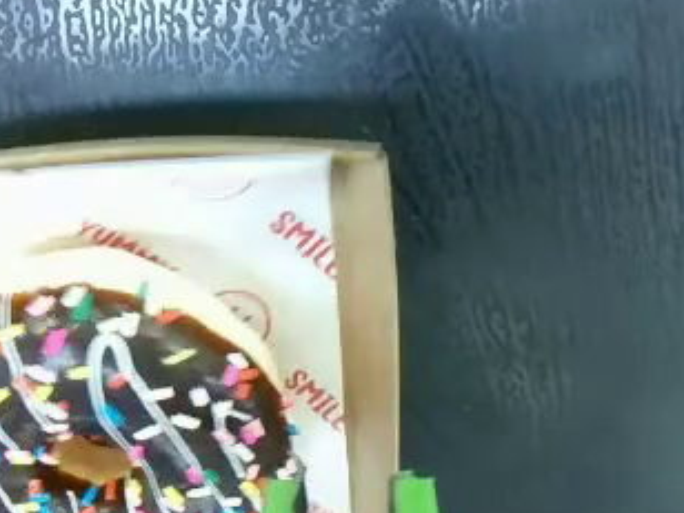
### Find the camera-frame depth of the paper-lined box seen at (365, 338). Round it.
Looks like 0.17 meters.

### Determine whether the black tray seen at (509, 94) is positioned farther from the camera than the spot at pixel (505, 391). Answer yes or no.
no

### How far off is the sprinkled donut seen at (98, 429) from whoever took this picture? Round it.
Its depth is about 0.17 meters.

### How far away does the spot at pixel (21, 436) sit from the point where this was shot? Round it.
It's about 0.17 meters away.

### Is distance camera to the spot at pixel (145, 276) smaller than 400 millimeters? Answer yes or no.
yes

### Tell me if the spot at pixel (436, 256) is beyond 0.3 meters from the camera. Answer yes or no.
no

